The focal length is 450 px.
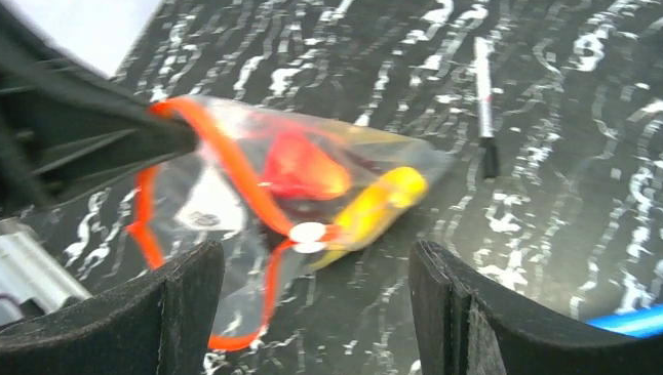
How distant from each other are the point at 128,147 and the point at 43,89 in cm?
5.0

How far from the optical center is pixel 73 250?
59.7 cm

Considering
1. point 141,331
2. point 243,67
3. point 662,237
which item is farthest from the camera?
point 243,67

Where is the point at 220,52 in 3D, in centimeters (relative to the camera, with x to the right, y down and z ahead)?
(-15.0, -18.3, 60.8)

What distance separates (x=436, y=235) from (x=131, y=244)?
381mm

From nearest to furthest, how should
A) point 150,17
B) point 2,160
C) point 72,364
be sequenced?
point 72,364
point 2,160
point 150,17

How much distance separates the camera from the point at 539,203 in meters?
0.432

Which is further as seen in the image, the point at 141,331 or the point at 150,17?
the point at 150,17

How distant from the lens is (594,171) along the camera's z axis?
1.390 ft

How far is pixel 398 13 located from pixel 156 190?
38.8 cm

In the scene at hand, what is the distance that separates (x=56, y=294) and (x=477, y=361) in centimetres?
64.5

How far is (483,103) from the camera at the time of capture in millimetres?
469

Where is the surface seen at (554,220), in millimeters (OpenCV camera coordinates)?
(215, 32, 423)

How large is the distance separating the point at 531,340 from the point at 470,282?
0.041 metres

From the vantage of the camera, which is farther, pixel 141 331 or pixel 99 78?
pixel 99 78

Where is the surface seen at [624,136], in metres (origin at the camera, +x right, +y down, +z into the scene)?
(0.284, -0.049, 0.424)

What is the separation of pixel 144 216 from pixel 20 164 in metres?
0.093

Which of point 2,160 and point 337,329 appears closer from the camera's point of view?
point 2,160

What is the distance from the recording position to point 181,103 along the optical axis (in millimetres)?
230

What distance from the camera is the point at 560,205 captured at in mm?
425

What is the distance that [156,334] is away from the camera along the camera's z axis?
0.301ft

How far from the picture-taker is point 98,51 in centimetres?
66.7

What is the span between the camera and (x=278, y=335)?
477 millimetres
